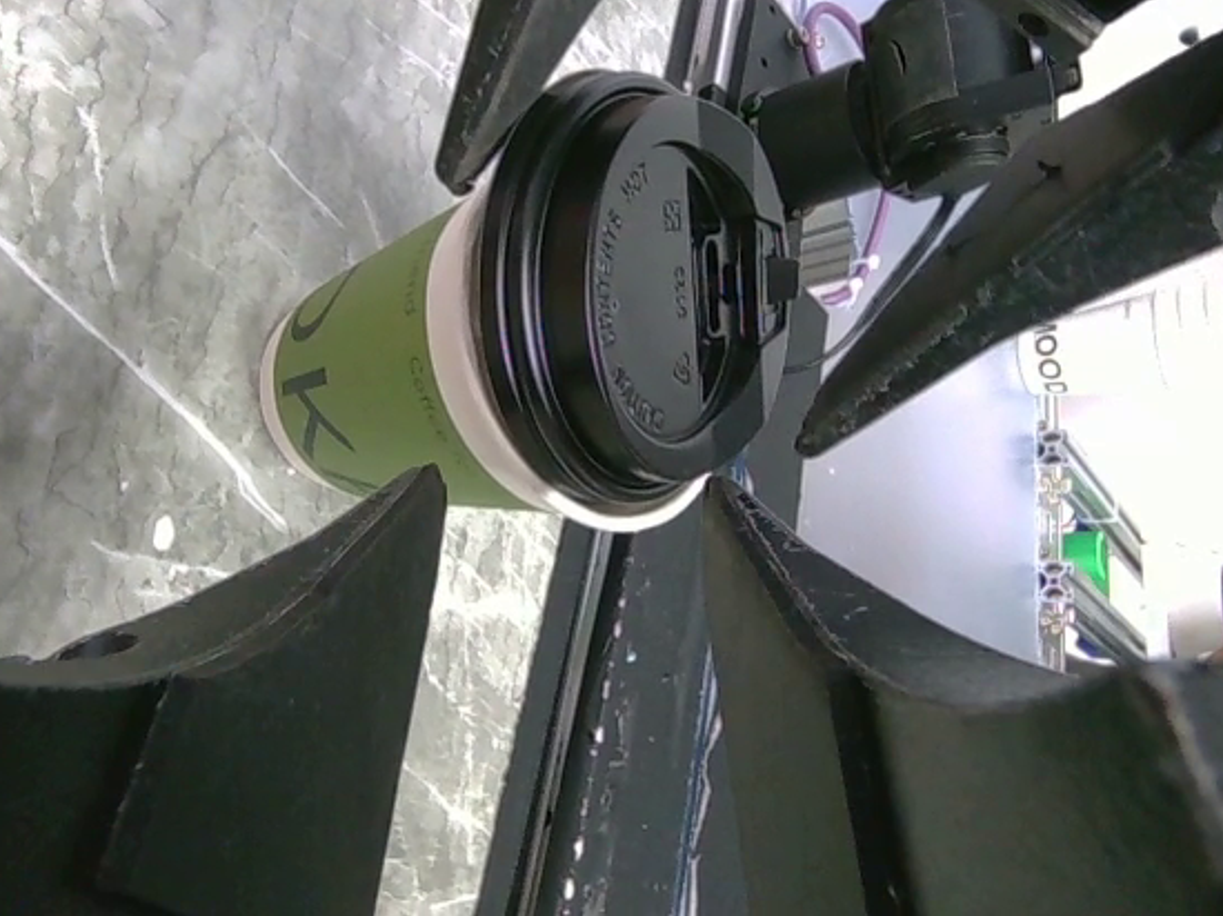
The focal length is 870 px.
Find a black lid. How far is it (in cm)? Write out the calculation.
Location: (639, 279)
Edges: (638, 76), (638, 501)
Apparent size = 501 − 76 = 425 px
Physical size ≈ 8.6 cm
Distance from the camera = focal length × physical size / apparent size = 870 × 8.6 / 425 = 17.6 cm
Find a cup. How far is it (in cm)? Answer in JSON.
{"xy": [570, 339], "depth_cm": 15.5}
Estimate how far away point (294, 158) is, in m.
0.26
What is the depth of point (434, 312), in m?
0.17
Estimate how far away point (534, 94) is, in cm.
15.8
